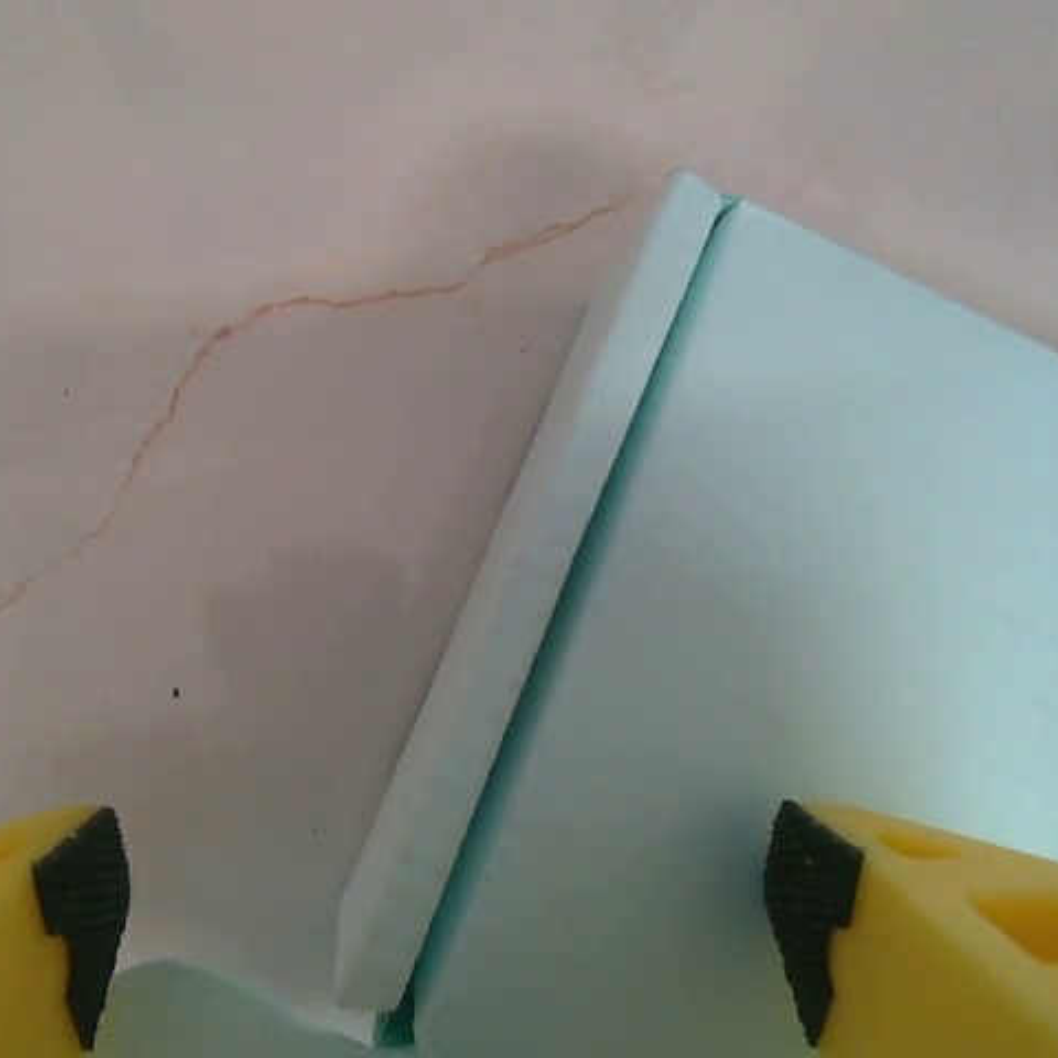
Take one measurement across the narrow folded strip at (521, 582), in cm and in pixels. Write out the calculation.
True size ≈ 10.7 cm
Endpoints: (345, 1012), (689, 174)
Size in the image = sqrt((689 - 345)^2 + (1012 - 174)^2) = 906 px
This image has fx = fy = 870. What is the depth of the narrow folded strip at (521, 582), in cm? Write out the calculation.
Distance from the camera = focal length * true size / size in the image = 870 * 10.7 / 906 = 10.3 cm
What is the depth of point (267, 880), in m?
0.125
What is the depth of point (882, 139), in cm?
15.3
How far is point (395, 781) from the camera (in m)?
0.123
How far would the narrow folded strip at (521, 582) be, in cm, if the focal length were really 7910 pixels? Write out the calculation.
Distance from the camera = focal length * true size / size in the image = 7910 * 10.7 / 906 = 93.4 cm
